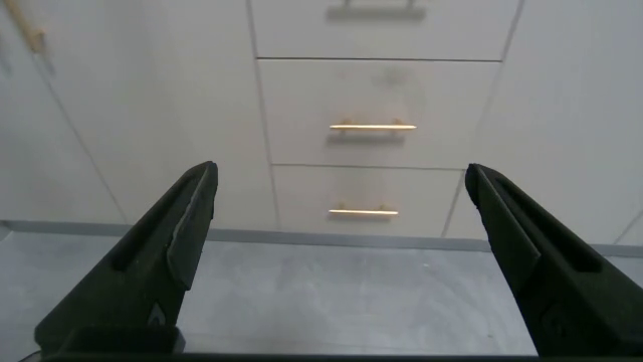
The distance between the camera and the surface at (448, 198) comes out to 0.689 m.
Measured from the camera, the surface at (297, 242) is 0.897 m away.
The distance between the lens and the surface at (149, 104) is 0.610 m.
